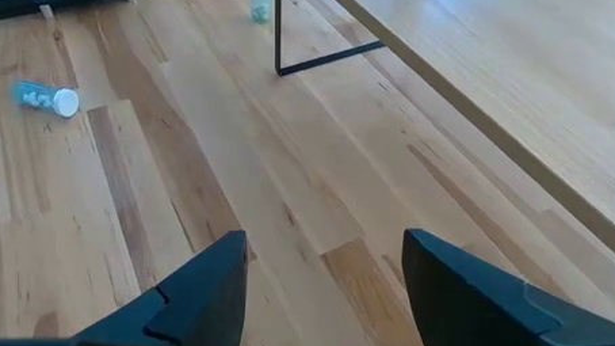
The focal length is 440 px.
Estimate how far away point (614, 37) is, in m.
0.294
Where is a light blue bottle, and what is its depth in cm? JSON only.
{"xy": [57, 101], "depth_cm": 42.5}
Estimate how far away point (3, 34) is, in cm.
52.6
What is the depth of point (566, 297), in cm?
32.8
